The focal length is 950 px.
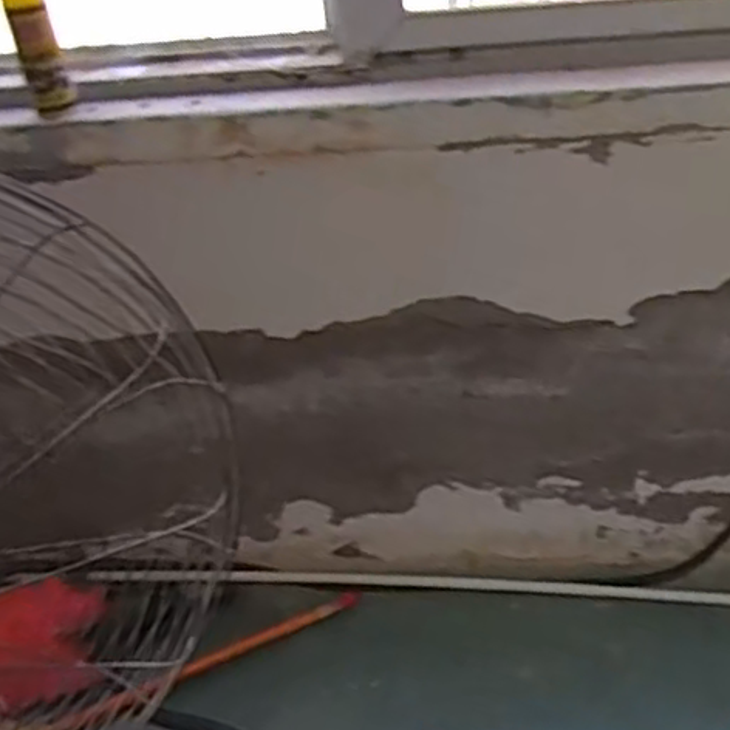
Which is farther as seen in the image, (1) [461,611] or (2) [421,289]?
(1) [461,611]

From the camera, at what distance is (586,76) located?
143.9 centimetres

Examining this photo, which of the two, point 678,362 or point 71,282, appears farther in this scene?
point 678,362

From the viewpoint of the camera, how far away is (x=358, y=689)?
1.74 m

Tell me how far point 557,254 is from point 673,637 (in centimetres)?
76.8

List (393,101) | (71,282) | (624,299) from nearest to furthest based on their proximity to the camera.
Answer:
(71,282), (393,101), (624,299)

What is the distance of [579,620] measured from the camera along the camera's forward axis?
1796 mm

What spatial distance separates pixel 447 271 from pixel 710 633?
825mm

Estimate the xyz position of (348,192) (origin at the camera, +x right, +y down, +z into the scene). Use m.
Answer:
(-0.024, -0.259, 1.456)

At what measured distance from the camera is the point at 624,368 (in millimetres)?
1604

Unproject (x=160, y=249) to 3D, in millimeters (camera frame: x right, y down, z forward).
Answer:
(-309, -174, 1471)

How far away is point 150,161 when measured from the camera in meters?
1.40

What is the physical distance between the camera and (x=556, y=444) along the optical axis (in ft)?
5.69

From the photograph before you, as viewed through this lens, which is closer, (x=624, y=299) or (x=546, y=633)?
(x=624, y=299)

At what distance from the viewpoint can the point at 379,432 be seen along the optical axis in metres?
1.77

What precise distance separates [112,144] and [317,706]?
1029 mm

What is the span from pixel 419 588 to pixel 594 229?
32.76 inches

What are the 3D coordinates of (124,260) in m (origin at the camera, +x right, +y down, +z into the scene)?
(-0.165, -0.071, 0.668)

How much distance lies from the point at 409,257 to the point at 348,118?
0.832ft

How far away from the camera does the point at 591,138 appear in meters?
1.34

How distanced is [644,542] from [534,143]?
0.87m

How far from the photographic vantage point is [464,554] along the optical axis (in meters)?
1.88

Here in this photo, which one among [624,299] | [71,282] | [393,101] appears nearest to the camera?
[71,282]
